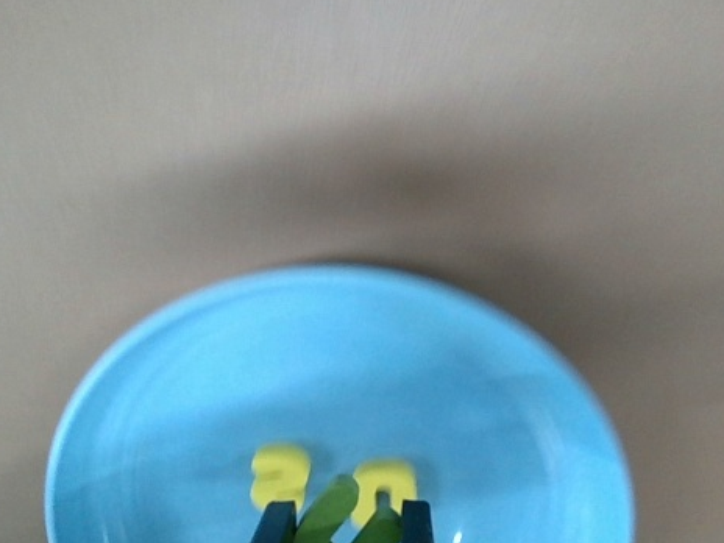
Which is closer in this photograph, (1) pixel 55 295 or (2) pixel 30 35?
(2) pixel 30 35

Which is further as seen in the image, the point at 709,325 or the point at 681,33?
the point at 709,325

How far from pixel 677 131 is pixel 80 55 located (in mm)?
183

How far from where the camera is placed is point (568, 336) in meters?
0.20

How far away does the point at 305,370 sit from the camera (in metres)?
0.20

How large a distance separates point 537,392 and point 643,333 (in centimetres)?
4.5

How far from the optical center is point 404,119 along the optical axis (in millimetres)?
187

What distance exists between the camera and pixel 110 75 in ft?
0.62

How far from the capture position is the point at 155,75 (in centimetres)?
18.8

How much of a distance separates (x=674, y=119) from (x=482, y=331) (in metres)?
0.09

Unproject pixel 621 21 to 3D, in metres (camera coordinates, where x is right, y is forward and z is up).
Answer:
(0.076, 0.177, 0.073)

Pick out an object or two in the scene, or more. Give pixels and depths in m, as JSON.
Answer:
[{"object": "blue plate", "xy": [161, 393], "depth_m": 0.203}]

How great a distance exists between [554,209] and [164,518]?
17.5 cm

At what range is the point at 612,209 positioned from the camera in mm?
190

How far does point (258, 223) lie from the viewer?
0.648 ft

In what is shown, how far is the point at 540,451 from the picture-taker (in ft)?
0.65

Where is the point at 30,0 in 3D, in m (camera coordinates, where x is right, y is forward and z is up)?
(-0.097, 0.184, 0.079)
